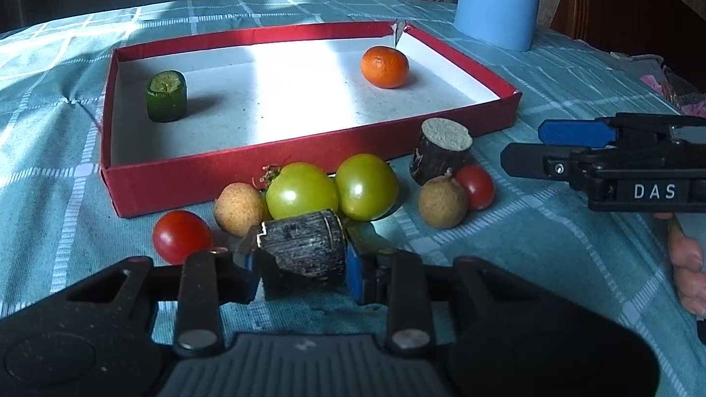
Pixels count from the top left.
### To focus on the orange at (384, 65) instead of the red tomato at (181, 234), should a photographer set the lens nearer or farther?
farther

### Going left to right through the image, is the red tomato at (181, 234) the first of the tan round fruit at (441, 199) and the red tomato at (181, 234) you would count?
yes

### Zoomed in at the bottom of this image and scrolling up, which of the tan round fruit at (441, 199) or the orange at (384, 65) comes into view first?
the tan round fruit

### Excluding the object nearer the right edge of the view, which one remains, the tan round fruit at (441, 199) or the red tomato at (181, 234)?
the red tomato

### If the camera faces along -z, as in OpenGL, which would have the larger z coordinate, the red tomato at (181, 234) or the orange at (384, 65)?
the red tomato

